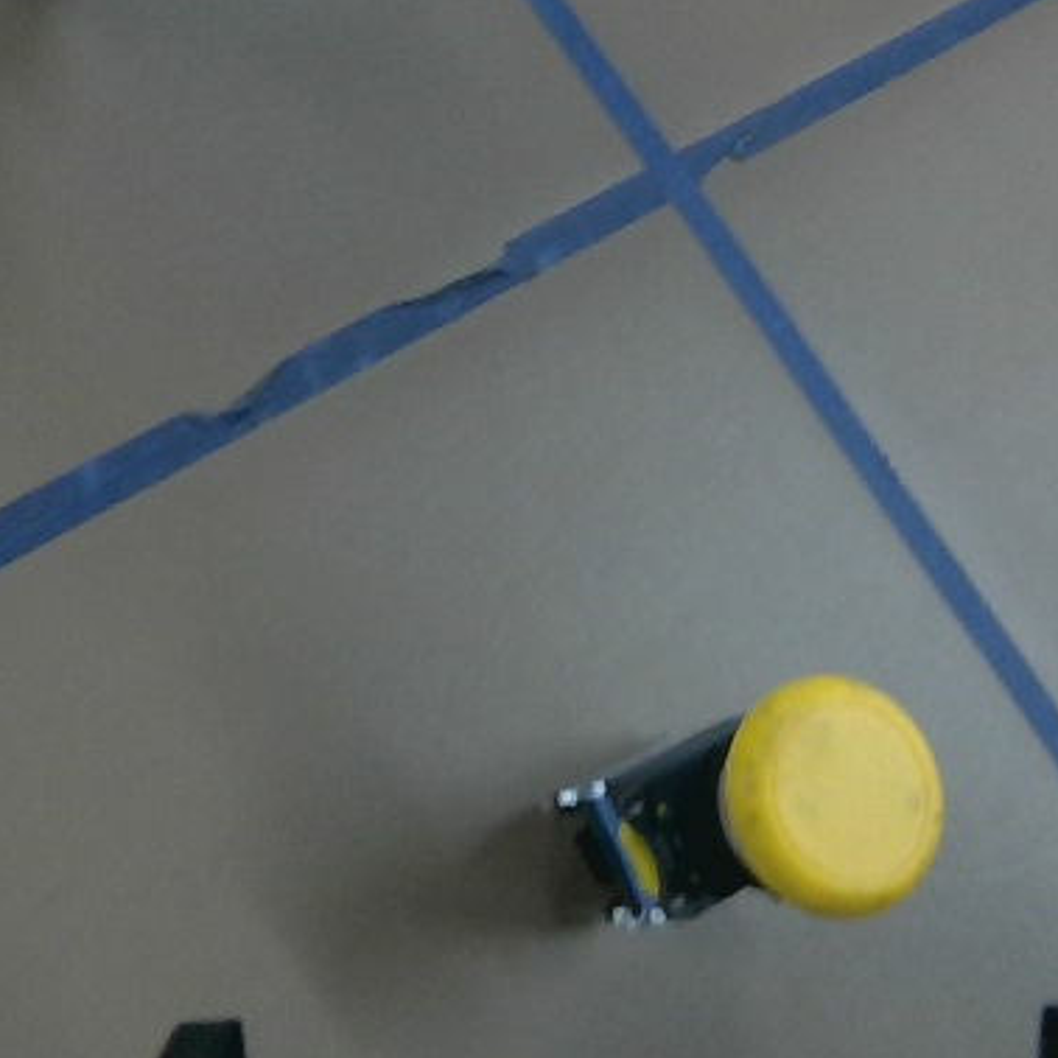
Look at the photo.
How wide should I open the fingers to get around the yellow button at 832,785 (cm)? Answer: 3.6 centimetres
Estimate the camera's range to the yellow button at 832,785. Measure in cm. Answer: 20.3 centimetres
